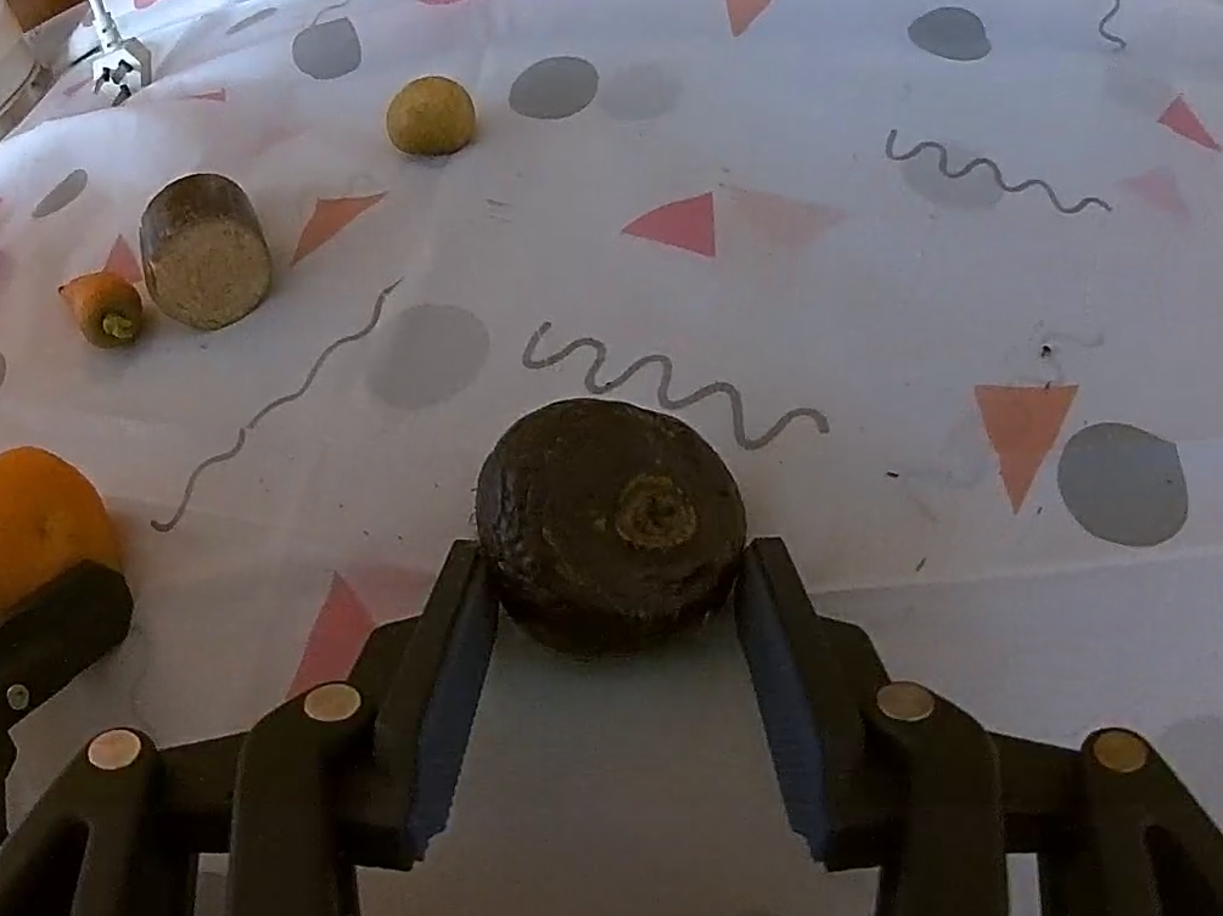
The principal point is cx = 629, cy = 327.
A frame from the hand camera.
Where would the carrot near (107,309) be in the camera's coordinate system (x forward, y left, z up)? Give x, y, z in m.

(0.171, 0.137, 0.013)

